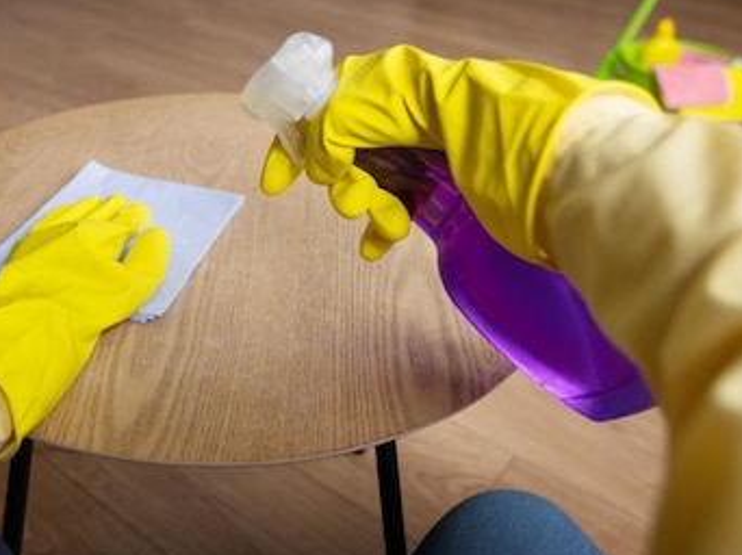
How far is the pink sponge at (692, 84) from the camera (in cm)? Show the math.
Endpoints: (653, 77), (730, 78)
Physical span ≈ 16.4 cm
Span in pixels = sqrt((730 - 653)^2 + (78 - 77)^2) = 77 px
Focal length ≈ 830 px
Distance from the camera = focal length * physical span / span in pixels = 830 * 16.4 / 77 = 176.8 cm
